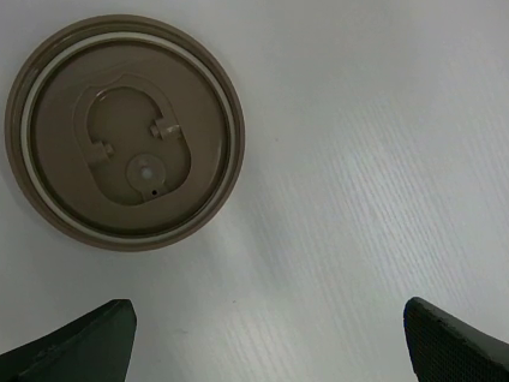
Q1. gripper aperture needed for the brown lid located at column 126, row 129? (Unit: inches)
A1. Close to 4.6 in.

